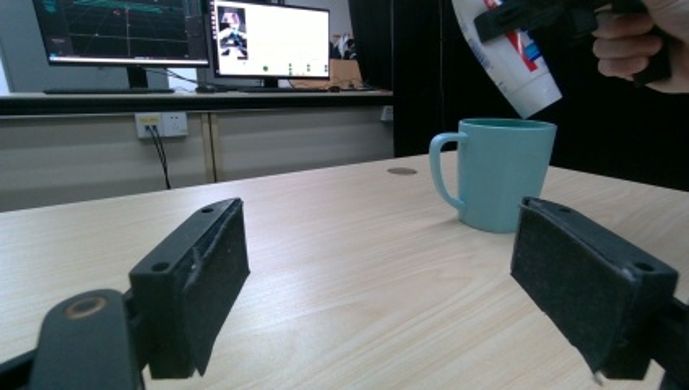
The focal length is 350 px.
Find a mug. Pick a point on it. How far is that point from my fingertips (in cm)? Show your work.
Where the fingertips would meet: at (374, 218), depth ~ 11.4 cm
Mug: at (502, 145), depth ~ 30.7 cm
Forward = object depth - fingertip depth = 30.7 - 11.4 = 19.3 cm
Right of the fingertips ~ 12.8 cm
Down from the fingertips ~ -5.1 cm
Distance = sqrt(forward**2 + right**2 + down**2) = sqrt(19.3**2 + 12.8**2 + (-5.1)**2) = 23.7 cm
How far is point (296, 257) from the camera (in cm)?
28.8
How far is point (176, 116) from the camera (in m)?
1.302
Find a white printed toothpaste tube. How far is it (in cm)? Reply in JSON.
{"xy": [507, 56], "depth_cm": 30.3}
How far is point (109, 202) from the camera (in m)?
0.418
